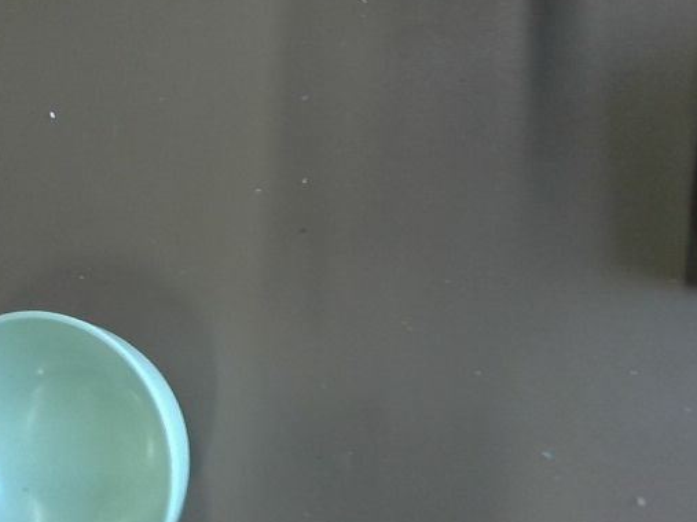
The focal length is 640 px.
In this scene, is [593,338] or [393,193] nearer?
[593,338]

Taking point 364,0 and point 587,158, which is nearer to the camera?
point 587,158

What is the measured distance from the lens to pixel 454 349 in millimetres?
296

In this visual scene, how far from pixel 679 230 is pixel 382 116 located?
0.144m

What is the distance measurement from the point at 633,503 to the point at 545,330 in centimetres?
8.3

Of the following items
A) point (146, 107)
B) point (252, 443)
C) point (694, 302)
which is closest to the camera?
point (694, 302)

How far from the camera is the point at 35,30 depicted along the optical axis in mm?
346

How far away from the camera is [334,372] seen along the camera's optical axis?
0.305 m

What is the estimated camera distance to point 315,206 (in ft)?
1.026

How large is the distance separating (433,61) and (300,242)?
0.109m

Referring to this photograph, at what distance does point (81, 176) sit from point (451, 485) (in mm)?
244

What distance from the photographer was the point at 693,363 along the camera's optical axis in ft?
0.915

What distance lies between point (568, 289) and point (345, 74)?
0.485 ft

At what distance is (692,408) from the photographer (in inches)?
10.93

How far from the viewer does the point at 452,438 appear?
0.963 ft

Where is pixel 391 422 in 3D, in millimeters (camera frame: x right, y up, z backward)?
(20, -76, -299)

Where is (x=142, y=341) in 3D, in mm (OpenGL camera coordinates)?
(-106, -41, -325)

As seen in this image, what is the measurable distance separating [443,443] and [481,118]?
15.3 cm

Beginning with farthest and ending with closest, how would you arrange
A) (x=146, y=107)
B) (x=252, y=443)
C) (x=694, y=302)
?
(x=146, y=107)
(x=252, y=443)
(x=694, y=302)

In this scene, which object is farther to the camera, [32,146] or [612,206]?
[32,146]

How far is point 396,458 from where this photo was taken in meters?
0.297

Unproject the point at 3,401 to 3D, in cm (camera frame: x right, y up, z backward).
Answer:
(-17.3, -7.1, -31.4)

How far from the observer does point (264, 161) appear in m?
0.319
